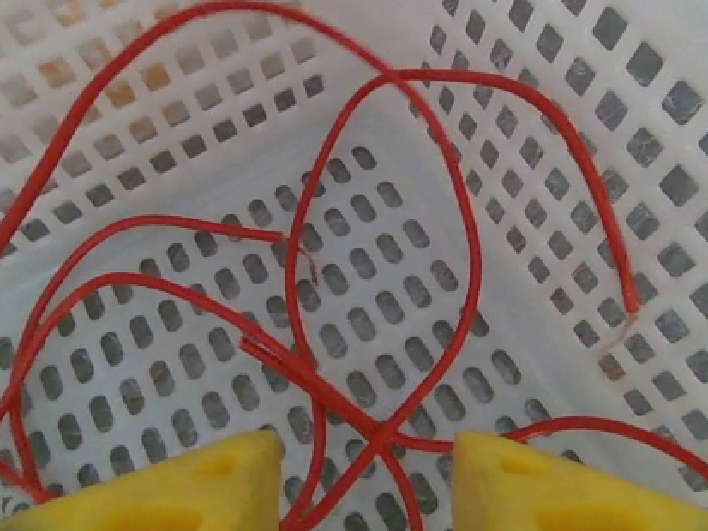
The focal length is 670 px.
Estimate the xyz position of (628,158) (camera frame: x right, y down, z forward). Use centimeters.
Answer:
(5.7, -2.2, 13.7)

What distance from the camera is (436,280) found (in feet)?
0.65

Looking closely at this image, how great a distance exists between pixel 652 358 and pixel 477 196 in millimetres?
64

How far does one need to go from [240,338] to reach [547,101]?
0.347 feet

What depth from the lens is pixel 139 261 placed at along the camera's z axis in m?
0.21

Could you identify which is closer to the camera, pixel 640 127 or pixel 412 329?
pixel 640 127

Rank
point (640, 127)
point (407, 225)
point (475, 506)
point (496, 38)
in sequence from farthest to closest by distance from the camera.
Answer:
point (407, 225) → point (496, 38) → point (640, 127) → point (475, 506)

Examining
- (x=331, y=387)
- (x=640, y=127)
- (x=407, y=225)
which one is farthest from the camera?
(x=407, y=225)

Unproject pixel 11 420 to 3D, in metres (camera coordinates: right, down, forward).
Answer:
(-0.095, 0.043, 0.190)

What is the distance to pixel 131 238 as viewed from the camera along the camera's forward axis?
0.679ft

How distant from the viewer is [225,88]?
0.20 m

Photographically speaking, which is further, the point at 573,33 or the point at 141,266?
the point at 141,266

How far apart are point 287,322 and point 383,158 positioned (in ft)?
0.20

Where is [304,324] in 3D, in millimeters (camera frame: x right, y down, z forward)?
(-14, 17, 196)

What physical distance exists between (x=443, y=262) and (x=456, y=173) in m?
0.03

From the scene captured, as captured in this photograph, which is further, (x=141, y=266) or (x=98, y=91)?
(x=141, y=266)

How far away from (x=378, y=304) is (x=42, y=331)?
0.10 meters

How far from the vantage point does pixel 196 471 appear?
0.262 feet

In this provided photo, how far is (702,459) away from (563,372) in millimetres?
40

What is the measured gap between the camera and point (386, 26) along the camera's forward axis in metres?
0.19

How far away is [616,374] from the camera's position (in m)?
0.17

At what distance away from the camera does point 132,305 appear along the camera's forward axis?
201mm

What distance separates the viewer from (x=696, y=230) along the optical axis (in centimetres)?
12.9
